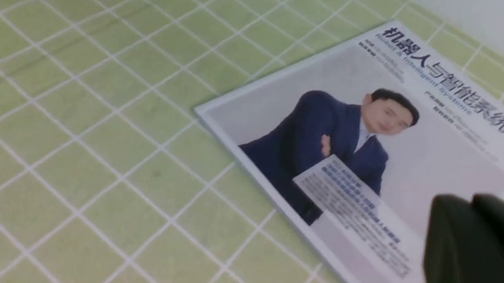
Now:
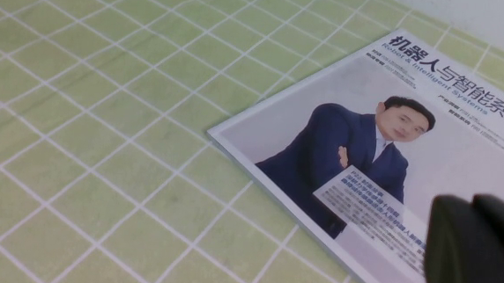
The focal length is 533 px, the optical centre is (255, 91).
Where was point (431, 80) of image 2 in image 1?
[419, 75]
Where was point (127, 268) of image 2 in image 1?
[105, 239]
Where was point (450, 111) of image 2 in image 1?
[435, 108]
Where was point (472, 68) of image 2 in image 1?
[462, 66]
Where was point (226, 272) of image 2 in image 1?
[202, 250]
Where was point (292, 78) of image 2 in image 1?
[283, 62]
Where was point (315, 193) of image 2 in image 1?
[294, 179]
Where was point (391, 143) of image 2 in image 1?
[374, 136]
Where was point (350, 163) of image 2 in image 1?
[332, 152]
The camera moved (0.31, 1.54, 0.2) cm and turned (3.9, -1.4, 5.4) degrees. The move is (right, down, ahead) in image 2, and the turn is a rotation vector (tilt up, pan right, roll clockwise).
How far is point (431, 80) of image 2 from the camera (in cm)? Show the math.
Match in image 1: (419, 75)
Lens distortion: small
With the camera's turn undone = (419, 75) rotated by (-3.9, 1.4, -5.4) degrees = (433, 95)
Parallax in y = 95 - 80 = 15 px
Pixels from centre = 95 - 91 = 4 px
Depth = (focal length * move down - pixels from centre * move ahead) / parallax = (533 * 1.54 - 4 * 0.2) / 15 = (820.82 - 0.8) / 15 = 820.02 / 15 = 54.7 cm
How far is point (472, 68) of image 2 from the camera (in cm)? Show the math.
Match in image 1: (462, 66)
Lens distortion: small
With the camera's turn undone = (462, 66) rotated by (-3.9, 1.4, -5.4) degrees = (475, 82)
Parallax in y = 82 - 68 = 14 px
Pixels from centre = 82 - 91 = -9 px
Depth = (focal length * move down - pixels from centre * move ahead) / parallax = (533 * 1.54 - (-9) * 0.2) / 14 = (820.82 - (-1.8)) / 14 = 822.62 / 14 = 58.8 cm
